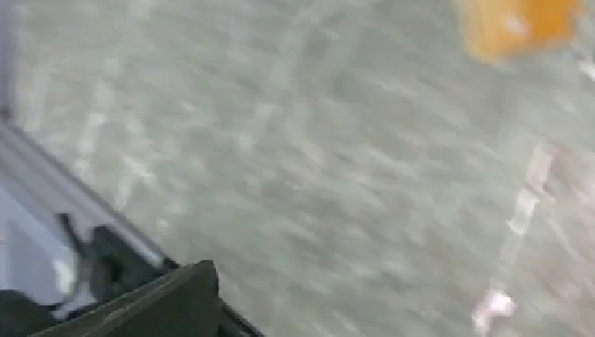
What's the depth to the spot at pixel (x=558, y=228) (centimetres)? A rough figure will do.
31 cm from the camera.
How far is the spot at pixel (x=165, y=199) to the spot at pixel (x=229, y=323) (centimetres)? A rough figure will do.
Best guess: 11 cm.
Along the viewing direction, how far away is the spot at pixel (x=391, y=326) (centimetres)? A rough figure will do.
About 40 cm from the camera.
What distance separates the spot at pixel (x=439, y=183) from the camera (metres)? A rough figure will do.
About 0.36 m from the camera.
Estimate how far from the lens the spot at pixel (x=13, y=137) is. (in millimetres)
The depth is 710 mm.
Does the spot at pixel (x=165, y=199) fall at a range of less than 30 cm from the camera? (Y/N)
N
